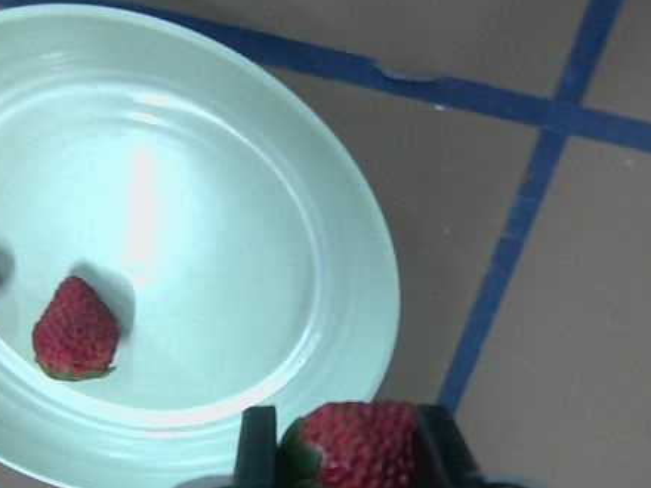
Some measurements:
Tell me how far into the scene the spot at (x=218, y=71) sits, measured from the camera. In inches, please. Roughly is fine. About 8 inches
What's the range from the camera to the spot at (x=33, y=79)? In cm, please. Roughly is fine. About 22 centimeters
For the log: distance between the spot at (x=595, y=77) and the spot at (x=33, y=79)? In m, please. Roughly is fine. About 0.18 meters
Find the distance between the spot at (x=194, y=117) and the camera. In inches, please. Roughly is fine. About 9 inches
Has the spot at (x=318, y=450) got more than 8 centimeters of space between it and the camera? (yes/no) Yes
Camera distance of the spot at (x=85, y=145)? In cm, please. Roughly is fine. About 23 centimeters
